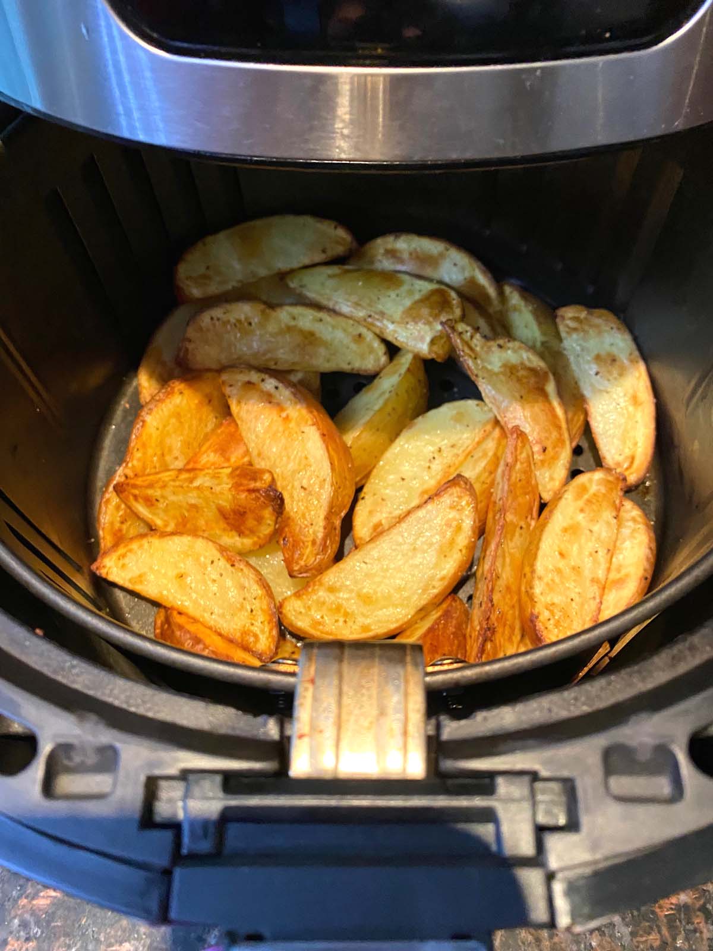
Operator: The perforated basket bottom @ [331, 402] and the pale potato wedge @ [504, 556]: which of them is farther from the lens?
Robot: The perforated basket bottom, it's more distant.
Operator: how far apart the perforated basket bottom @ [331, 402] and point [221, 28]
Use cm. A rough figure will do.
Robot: ~19 centimetres
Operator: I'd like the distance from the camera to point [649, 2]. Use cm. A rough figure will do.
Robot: Close to 18 centimetres.
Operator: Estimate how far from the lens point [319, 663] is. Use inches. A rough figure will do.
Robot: It's 7 inches away.
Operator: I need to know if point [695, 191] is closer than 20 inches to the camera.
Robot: Yep
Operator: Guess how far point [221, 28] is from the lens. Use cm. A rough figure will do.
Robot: Depth: 18 centimetres.
